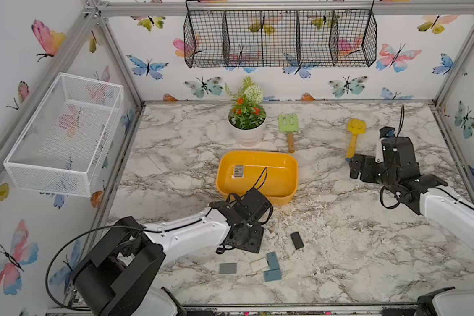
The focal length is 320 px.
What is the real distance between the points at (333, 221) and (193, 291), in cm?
42.6
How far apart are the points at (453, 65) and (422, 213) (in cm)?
74.5
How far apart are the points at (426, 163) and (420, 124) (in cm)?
17.6
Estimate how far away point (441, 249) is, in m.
0.877
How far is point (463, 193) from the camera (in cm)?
99.1
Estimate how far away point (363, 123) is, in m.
1.172
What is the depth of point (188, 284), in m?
0.822
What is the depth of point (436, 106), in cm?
125.9
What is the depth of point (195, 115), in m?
1.201
